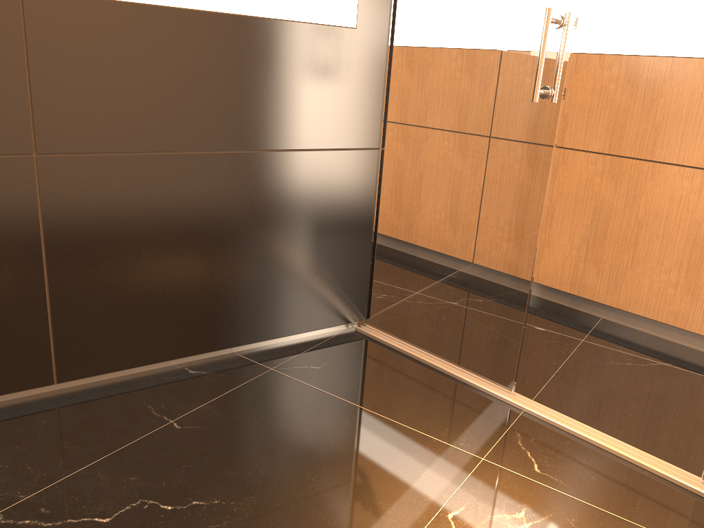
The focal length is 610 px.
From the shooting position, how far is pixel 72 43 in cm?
204

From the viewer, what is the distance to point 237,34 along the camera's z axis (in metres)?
2.34

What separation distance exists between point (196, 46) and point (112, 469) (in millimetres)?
1518

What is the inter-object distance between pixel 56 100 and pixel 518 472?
2.03 meters

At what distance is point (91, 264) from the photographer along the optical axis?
2287 millimetres

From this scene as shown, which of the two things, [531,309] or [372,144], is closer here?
[372,144]

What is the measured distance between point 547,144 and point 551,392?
1.09 metres

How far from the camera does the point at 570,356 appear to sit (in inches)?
119

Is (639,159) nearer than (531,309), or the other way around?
(639,159)

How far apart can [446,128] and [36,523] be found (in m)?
2.03

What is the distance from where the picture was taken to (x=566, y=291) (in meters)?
3.63

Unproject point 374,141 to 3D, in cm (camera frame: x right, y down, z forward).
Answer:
(10, -57, 285)

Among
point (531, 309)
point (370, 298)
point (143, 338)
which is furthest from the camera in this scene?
point (531, 309)

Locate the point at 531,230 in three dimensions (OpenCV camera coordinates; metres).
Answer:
(0.70, -0.13, 2.38)

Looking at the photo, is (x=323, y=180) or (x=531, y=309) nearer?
(x=323, y=180)

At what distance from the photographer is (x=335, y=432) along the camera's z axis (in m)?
2.26

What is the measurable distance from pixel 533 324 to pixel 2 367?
257 cm

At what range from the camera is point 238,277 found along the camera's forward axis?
8.72ft

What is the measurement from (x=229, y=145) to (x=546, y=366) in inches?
69.8

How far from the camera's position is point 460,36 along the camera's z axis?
96.8 inches

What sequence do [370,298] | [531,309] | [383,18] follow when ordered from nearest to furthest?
1. [383,18]
2. [370,298]
3. [531,309]

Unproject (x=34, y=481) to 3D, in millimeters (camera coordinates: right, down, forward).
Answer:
(-988, 676, 1895)

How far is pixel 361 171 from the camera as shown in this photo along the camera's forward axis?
9.38ft
